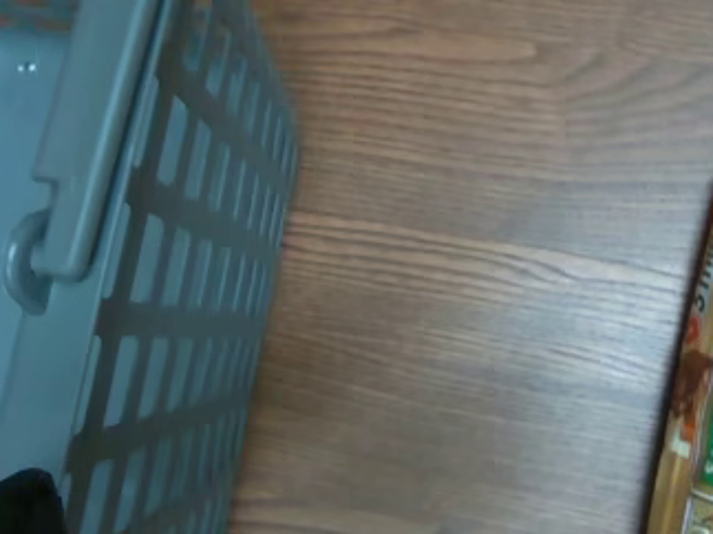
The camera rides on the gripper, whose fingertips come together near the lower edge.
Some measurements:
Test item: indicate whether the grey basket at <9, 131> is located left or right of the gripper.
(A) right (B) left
(B)
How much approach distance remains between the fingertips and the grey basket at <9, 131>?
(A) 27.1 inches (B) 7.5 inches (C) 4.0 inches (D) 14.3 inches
(D)
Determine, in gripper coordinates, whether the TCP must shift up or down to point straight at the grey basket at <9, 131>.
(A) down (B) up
(A)
